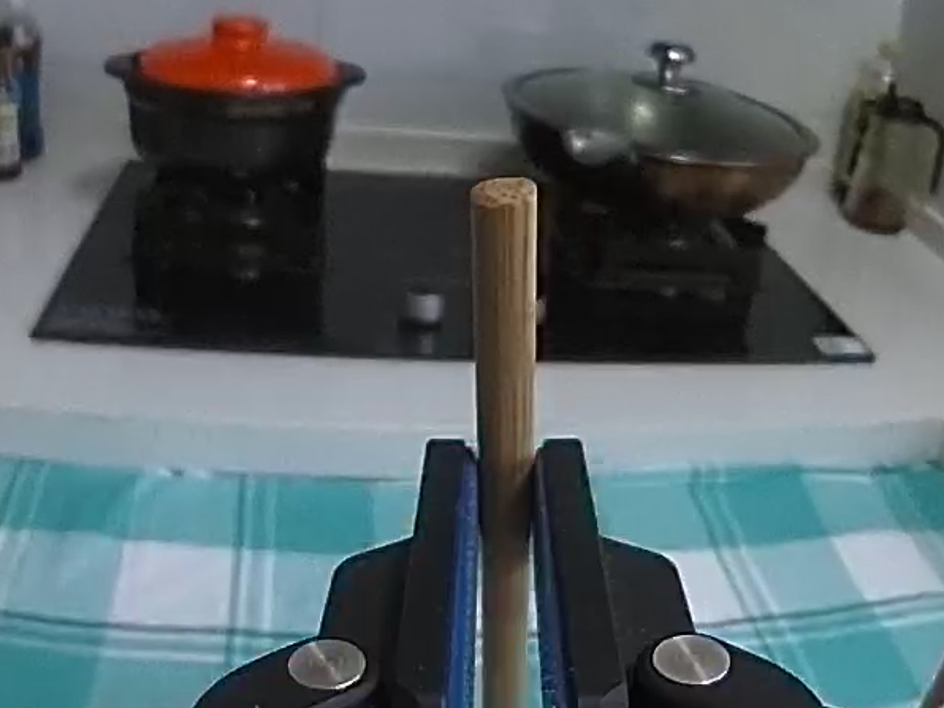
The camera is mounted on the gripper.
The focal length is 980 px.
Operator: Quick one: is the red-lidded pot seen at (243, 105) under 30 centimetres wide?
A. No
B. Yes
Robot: B
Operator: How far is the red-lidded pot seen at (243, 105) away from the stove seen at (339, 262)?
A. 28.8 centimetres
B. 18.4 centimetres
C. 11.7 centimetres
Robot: B
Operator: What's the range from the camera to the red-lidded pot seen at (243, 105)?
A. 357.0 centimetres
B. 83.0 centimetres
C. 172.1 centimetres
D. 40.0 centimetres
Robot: B
